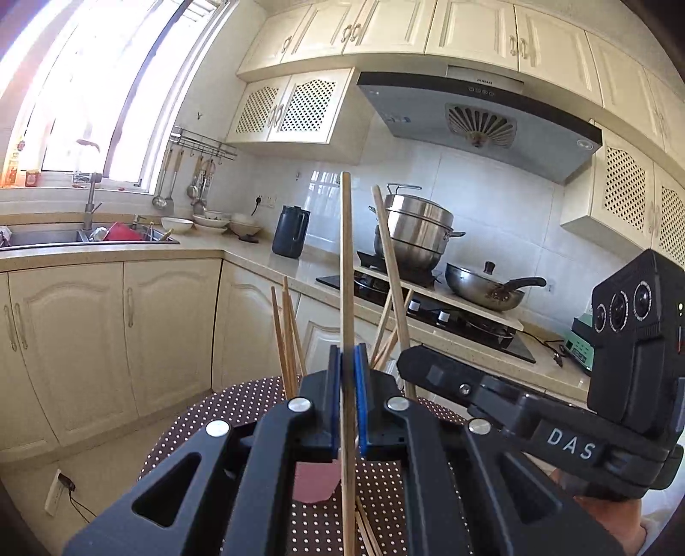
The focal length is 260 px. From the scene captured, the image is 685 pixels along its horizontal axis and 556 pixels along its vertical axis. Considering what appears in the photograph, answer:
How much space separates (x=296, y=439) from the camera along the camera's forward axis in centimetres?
6.4

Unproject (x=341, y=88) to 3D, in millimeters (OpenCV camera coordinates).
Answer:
(-10, -863, 909)

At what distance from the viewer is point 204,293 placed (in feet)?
2.938

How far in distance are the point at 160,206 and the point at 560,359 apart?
5.733ft

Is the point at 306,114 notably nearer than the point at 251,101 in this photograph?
Yes

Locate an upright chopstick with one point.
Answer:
[346, 265]

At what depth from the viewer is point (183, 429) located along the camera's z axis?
0.255m

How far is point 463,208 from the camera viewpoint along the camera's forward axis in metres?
1.033

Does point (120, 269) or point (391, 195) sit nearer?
point (120, 269)

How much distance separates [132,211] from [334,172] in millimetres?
1031

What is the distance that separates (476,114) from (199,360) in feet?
4.607

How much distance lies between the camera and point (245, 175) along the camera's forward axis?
1.435m

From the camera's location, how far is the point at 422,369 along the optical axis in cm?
12.4

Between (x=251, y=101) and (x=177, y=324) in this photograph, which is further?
(x=251, y=101)

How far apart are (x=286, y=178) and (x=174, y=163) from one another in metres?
0.636

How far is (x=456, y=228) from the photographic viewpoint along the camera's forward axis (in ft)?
3.463

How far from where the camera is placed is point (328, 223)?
1300 mm

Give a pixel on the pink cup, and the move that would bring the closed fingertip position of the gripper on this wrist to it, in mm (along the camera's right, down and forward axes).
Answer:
(311, 481), offset (-32, 159, 76)

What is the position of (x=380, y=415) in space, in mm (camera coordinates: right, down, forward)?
(11, 39, 73)
